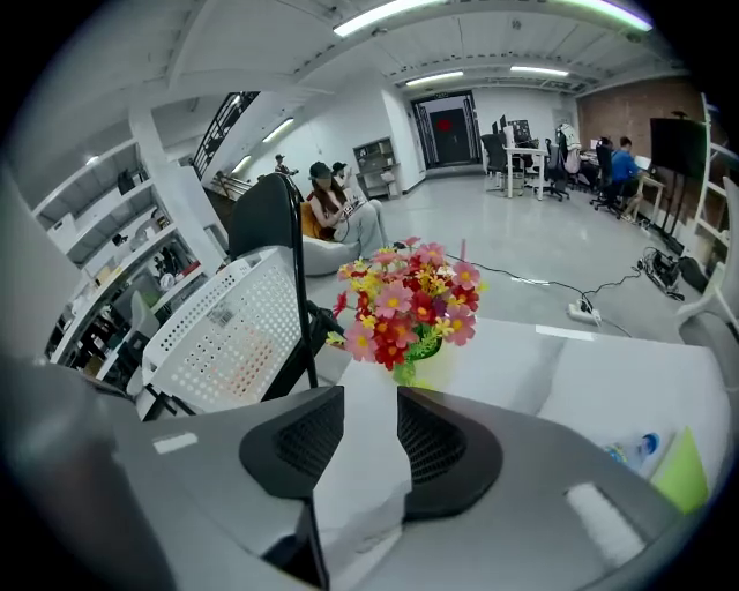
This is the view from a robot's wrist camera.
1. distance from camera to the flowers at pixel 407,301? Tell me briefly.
12.4 centimeters or so.
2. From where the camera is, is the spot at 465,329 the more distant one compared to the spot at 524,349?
No.
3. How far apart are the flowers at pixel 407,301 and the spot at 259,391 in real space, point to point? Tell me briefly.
37.0 centimeters
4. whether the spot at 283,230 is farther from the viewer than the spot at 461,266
Yes.
